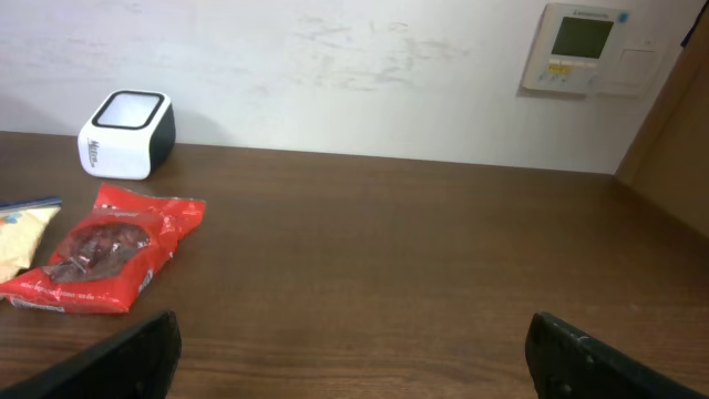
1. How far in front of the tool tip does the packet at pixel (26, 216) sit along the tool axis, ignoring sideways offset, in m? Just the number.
0.216
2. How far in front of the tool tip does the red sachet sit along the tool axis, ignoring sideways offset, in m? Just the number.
0.191
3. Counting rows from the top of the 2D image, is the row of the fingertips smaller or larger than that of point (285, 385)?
Smaller.
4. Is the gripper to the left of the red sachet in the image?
No.
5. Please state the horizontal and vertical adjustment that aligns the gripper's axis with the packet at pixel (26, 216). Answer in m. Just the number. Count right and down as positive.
(-0.300, 0.080)
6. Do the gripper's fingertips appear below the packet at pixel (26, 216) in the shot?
Yes.
